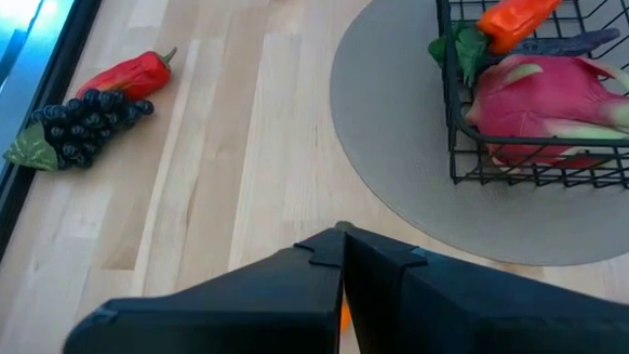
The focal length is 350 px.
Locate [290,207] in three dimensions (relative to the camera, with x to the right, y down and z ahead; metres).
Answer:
(-0.024, 0.030, 0.343)

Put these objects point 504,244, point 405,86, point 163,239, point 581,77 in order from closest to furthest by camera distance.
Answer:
point 581,77 → point 504,244 → point 163,239 → point 405,86

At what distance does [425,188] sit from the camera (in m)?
0.338

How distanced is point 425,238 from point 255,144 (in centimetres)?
19.5

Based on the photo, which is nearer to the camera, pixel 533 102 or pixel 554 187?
pixel 533 102

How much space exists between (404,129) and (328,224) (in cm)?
12.8

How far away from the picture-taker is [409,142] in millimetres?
358

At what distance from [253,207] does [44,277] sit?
0.711ft

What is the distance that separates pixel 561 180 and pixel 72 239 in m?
0.480

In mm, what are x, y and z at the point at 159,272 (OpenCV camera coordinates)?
(-148, 91, 329)

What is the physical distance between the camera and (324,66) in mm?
404

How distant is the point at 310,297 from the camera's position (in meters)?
0.048

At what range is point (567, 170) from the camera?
330 mm

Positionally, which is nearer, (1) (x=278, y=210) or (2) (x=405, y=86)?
(1) (x=278, y=210)

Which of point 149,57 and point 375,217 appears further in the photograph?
point 149,57

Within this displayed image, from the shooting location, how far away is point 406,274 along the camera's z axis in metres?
0.061

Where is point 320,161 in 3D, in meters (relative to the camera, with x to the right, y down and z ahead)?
(0.006, -0.015, 0.359)

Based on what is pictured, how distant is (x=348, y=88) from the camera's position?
15.35 inches

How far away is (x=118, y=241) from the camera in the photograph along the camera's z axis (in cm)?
34.5

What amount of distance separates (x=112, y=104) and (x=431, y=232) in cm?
34.5

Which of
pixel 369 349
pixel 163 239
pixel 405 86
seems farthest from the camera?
pixel 405 86

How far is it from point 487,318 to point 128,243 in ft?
1.211

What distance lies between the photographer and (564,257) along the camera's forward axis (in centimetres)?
30.3
